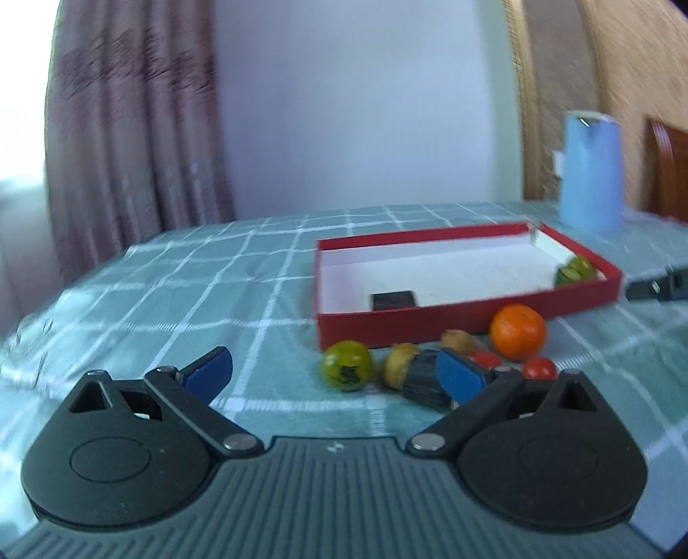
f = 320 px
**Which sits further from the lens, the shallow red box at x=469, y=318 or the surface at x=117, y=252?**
Farther: the surface at x=117, y=252

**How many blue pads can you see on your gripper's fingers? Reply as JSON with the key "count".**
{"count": 2}

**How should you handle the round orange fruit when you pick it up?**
Grip it gently around its middle so that it neither gets squashed nor rolls away.

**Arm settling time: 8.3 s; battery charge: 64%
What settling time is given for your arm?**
The settling time given for my arm is 8.3 s.

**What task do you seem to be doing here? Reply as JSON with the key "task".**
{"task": "moving small items from the table into the box"}

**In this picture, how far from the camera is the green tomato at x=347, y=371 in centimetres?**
Somewhere near 18.1 centimetres.

